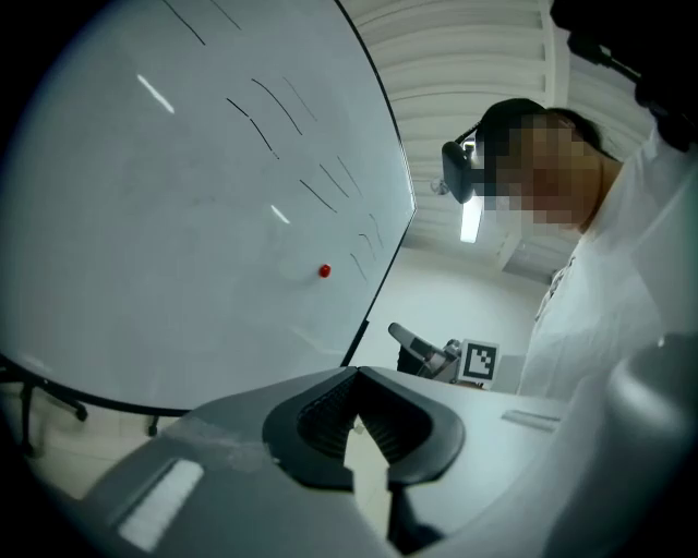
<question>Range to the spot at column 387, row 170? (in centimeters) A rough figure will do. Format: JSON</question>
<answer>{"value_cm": 46}</answer>
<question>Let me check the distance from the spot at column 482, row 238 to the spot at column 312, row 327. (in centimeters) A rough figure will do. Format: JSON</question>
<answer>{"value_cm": 268}</answer>
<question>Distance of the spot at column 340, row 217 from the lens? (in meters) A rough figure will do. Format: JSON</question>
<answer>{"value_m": 0.36}</answer>
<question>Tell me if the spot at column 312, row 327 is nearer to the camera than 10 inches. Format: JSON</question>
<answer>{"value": false}</answer>
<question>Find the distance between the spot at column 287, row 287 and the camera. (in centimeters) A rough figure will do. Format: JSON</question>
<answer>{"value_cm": 30}</answer>
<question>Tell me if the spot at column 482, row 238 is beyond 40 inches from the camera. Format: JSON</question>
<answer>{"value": true}</answer>
